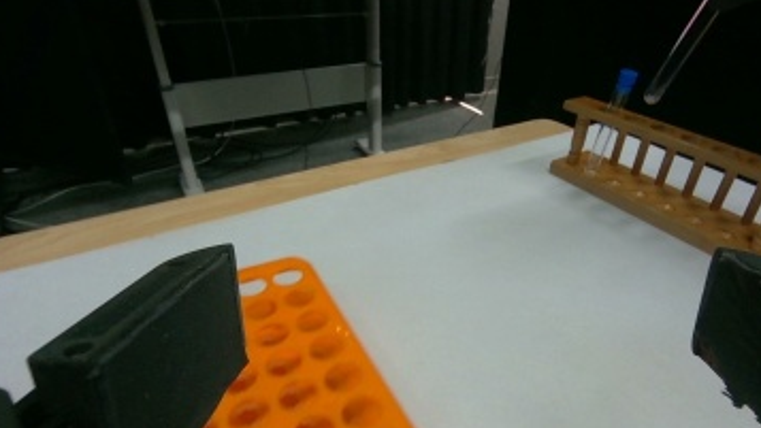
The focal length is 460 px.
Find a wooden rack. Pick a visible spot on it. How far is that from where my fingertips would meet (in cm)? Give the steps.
Where the fingertips would meet: pixel (463, 276), depth ≈ 11.4 cm
Wooden rack: pixel (691, 218), depth ≈ 44.2 cm
Forward = object depth - fingertip depth = 44.2 - 11.4 = 32.8 cm
Right of the fingertips ≈ 24.7 cm
Down from the fingertips ≈ -3.4 cm
Total distance = √(forward² + right² + down²) = √(32.8² + 24.7² + (-3.4)²) = 41.2 cm
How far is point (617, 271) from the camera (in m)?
0.389
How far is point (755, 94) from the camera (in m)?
0.944
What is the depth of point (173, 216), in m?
0.464
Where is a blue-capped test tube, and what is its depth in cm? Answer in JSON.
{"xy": [625, 81], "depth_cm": 44.9}
